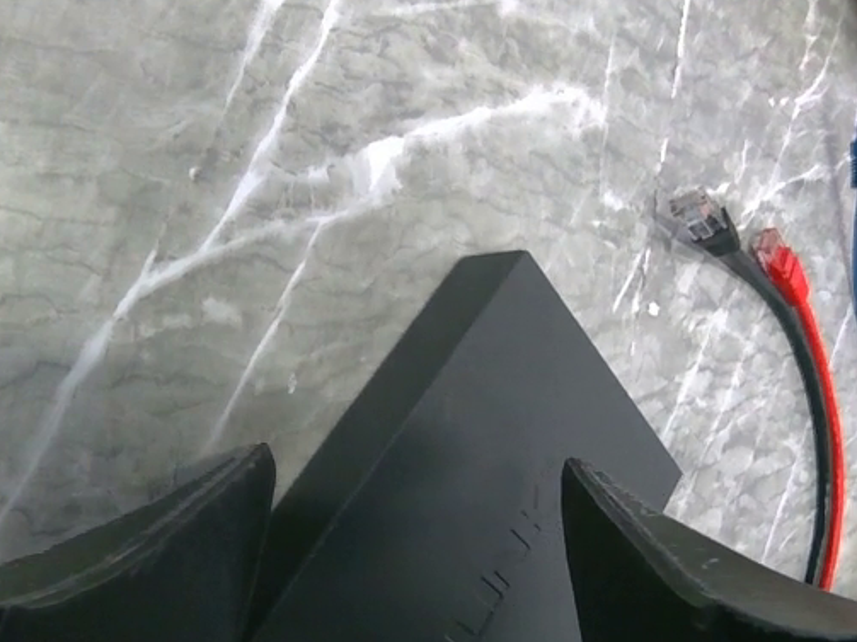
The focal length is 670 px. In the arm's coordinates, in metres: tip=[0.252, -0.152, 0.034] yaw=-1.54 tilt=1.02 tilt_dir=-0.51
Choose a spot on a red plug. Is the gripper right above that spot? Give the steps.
Red plug: at (776, 257)
Where the gripper would land: (415, 470)
Error right in the image ≈ 0.200 m
Error up in the image ≈ 0.067 m
Image right, in the arm's axes = (cos(yaw), sin(yaw)) = (cos(-1.54), sin(-1.54)) = (0.031, -1.000)
Image up, in the arm's axes = (-sin(yaw), cos(yaw)) = (1.000, 0.031)
Move = error right × image right + error up × image up = 0.200 × (0.031, -1.000) + 0.067 × (1.000, 0.031) = (0.073, -0.198) m
Target = tip + move = (0.252, -0.152) + (0.073, -0.198) = (0.325, -0.350) m
Distance to move = √(0.073² + (-0.198)²) = 0.211 m
Lined up (within 0.02 m)? 0.211 ≥ 0.02, so no
